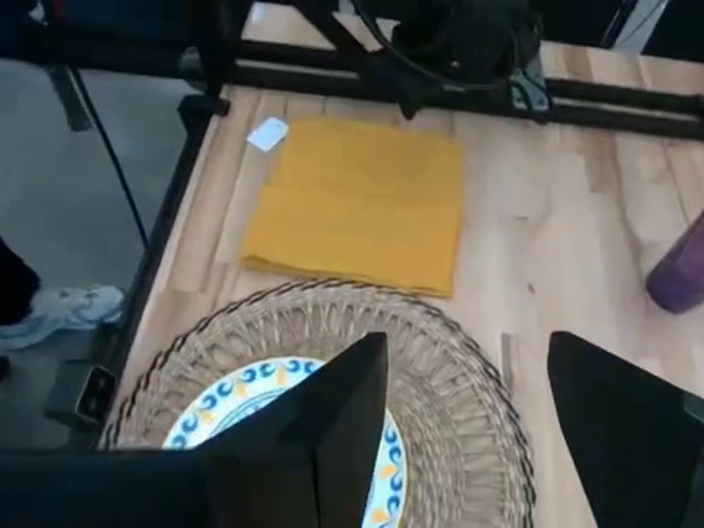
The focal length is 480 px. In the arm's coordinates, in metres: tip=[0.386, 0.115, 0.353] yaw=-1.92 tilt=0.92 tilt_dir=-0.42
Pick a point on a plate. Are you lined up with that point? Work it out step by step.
Plate: at (241, 393)
Where the gripper would land if it went straight down: (396, 503)
Gap right in the picture: about -0.141 m
Gap up in the picture: about 0.086 m
Picture right, in the arm's axes = (cos(yaw), sin(yaw)) = (cos(-1.92), sin(-1.92)) = (-0.342, -0.940)
Picture up, in the arm's axes = (-sin(yaw), cos(yaw)) = (0.940, -0.342)
Move = gap right * picture right + gap up * picture up = -0.141 * (-0.342, -0.940) + 0.086 * (0.940, -0.342) = (0.129, 0.103) m
Goal = tip + move = (0.386, 0.115) + (0.129, 0.103) = (0.515, 0.218) m
Distance to move = sqrt(0.129^2 + 0.103^2) = 0.165 m
Lined up (within 0.02 m)? 0.165 >= 0.02, so no
